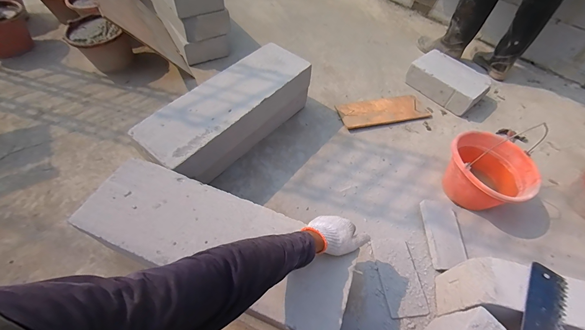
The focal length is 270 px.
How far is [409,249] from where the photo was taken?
2.559ft

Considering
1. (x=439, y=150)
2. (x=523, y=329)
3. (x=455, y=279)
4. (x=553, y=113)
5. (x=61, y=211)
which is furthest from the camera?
(x=553, y=113)

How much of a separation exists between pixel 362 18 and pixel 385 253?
1386 millimetres

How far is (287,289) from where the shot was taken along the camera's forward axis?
522 millimetres

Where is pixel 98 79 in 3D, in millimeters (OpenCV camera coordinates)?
(-835, -368, 1165)

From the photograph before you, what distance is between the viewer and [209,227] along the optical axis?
0.59 meters

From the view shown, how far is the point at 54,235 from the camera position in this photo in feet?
2.52

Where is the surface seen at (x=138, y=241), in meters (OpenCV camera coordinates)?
(-0.319, 0.158, 0.561)

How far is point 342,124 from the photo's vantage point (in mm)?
1063

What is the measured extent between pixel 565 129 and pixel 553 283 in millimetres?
920

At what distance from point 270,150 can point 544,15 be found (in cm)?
123.7

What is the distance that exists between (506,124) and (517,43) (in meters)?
0.38

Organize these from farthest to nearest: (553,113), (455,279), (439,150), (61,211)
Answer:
(553,113), (439,150), (61,211), (455,279)

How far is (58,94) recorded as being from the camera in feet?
3.63

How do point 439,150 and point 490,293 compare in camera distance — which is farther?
point 439,150

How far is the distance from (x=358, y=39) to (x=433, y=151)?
2.548 feet

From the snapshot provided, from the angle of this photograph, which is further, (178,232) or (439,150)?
(439,150)

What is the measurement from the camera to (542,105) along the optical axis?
122.1cm

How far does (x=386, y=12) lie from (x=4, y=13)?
193.3cm

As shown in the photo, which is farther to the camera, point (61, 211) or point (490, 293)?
point (61, 211)

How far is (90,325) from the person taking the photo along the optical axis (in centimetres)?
21.0

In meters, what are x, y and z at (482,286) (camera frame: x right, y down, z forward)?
(0.390, 0.249, 0.556)

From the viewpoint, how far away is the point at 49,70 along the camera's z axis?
1209 mm
